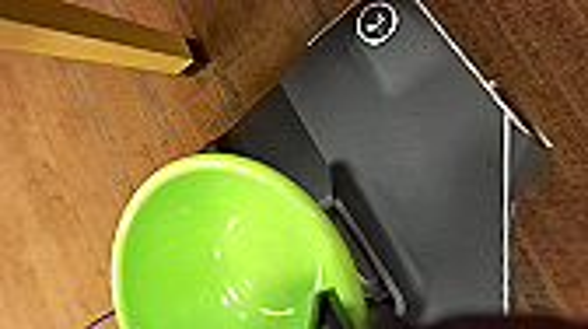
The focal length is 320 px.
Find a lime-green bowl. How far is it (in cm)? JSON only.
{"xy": [229, 246], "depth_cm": 16.6}
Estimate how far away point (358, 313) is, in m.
0.13
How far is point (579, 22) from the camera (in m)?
0.53
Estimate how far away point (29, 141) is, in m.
1.57
